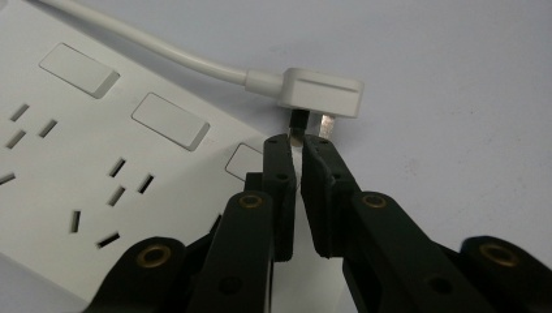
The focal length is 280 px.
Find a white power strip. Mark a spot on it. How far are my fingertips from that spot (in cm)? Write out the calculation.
Where the fingertips would meet: at (301, 161), depth: about 11.2 cm
White power strip: at (108, 183), depth: about 10.7 cm
Ahead = object depth - fingertip depth = 10.7 - 11.2 = -0.5 cm
Right of the fingertips: about -7.3 cm
Down from the fingertips: about 0.8 cm
Total distance = sqrt(ahead^2 + right^2 + down^2) = sqrt((-0.5)^2 + (-7.3)^2 + 0.8^2) = 7.4 cm
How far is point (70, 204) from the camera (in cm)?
10.3
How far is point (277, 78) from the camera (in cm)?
13.2
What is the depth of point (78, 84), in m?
0.115
